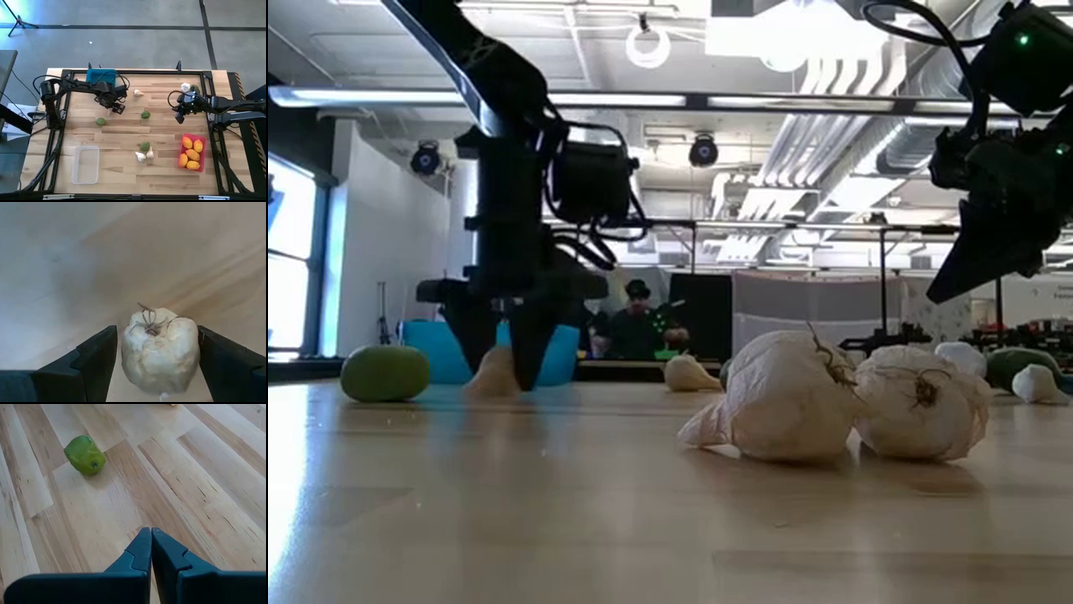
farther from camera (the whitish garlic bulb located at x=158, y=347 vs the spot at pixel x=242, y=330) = the spot at pixel x=242, y=330
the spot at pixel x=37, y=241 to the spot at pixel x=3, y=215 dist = 2 centimeters
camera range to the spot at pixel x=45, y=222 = 10 centimeters
